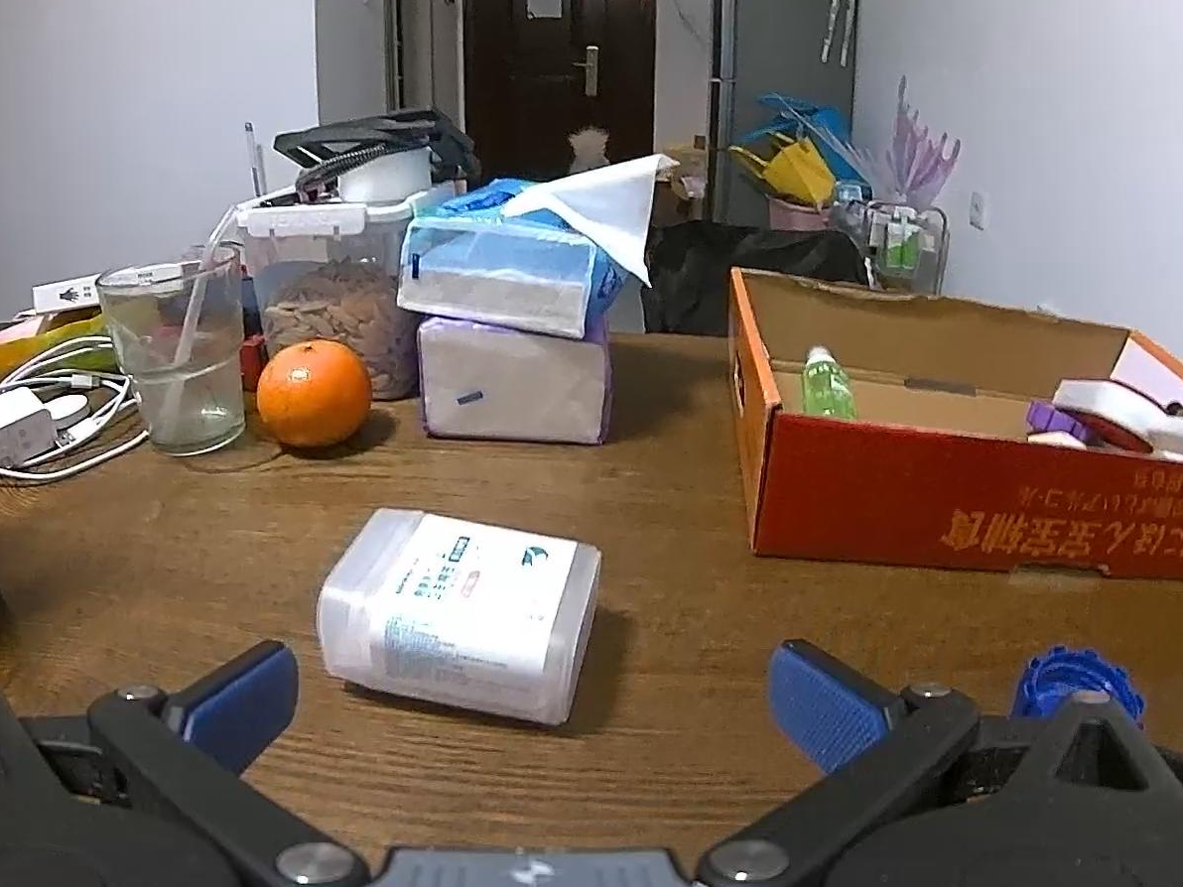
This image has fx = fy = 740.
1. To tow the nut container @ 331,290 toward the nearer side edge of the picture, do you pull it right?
No.
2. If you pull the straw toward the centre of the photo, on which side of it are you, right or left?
Right.
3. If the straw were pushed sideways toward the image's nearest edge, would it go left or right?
Left.
